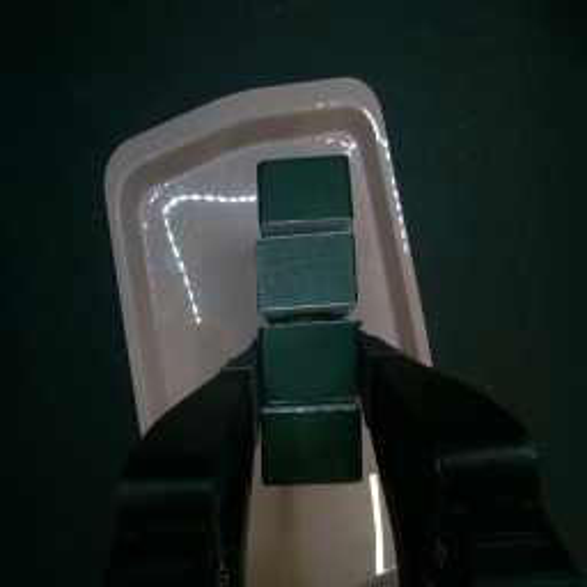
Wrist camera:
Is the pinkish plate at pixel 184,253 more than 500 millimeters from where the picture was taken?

No.

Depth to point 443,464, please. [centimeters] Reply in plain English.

The distance from the camera to point 443,464 is 7.1 centimeters.

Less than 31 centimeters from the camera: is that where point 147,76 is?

Yes.

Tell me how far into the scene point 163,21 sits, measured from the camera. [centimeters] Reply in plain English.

The distance from the camera to point 163,21 is 20.2 centimeters.

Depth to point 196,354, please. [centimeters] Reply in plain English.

From where the picture was taken, point 196,354 is about 19.2 centimeters away.

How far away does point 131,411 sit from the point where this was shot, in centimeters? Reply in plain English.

From the lens, point 131,411 is about 19.3 centimeters away.

